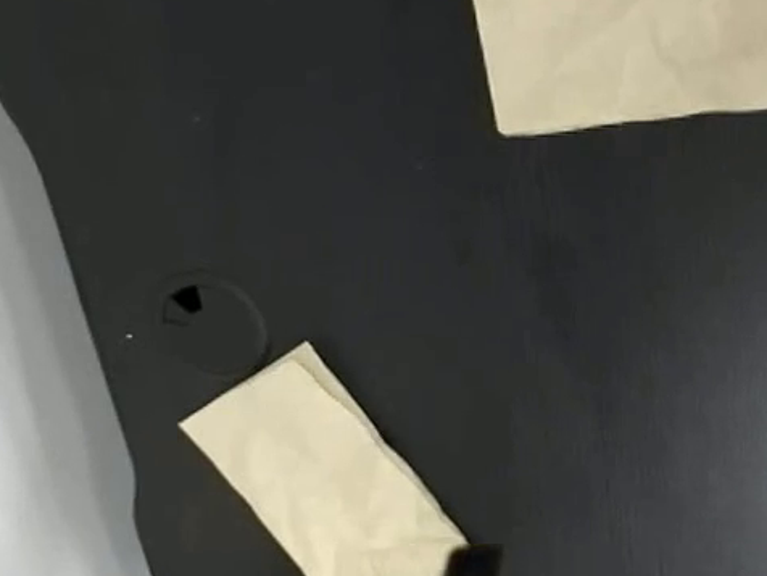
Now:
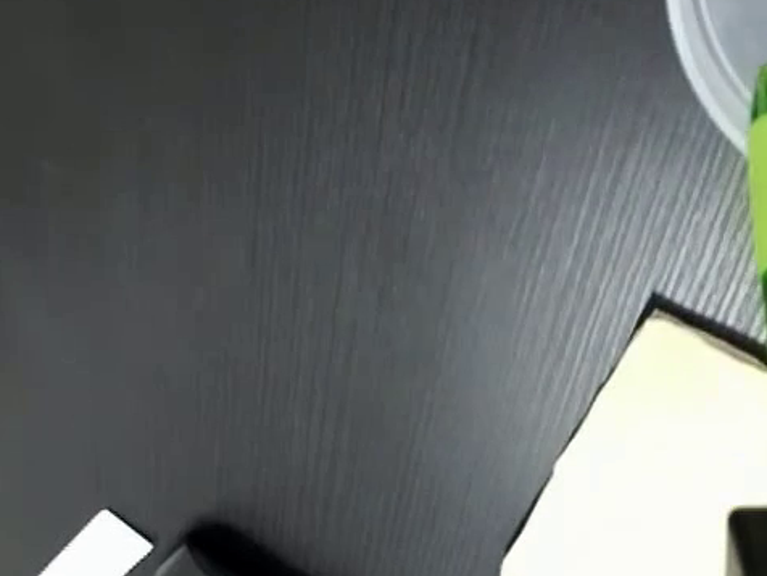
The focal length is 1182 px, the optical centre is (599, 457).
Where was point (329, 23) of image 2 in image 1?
out of view
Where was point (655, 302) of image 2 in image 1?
out of view
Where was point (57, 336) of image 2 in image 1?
[632, 501]
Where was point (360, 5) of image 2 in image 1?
out of view
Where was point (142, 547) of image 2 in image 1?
out of view
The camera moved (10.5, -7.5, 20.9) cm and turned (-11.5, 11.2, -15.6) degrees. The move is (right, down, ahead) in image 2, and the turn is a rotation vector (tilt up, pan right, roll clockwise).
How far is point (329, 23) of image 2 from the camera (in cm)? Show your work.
In image 1: out of view, so can't triangulate
Depth ≈ 34.3 cm
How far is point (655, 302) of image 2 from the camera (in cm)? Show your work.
In image 1: out of view, so can't triangulate
Depth ≈ 38.5 cm
